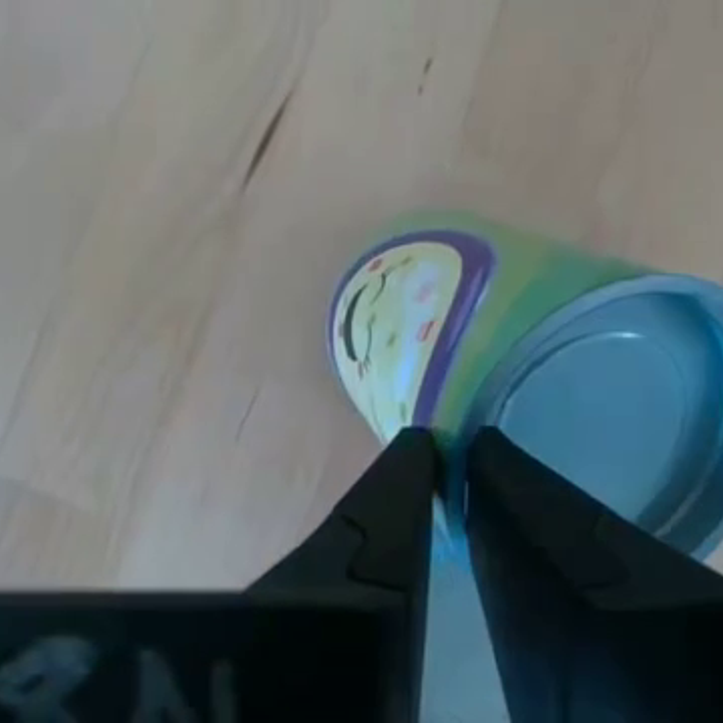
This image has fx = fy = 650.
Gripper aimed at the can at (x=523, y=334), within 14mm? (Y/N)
N.
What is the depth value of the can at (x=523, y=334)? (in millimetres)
103
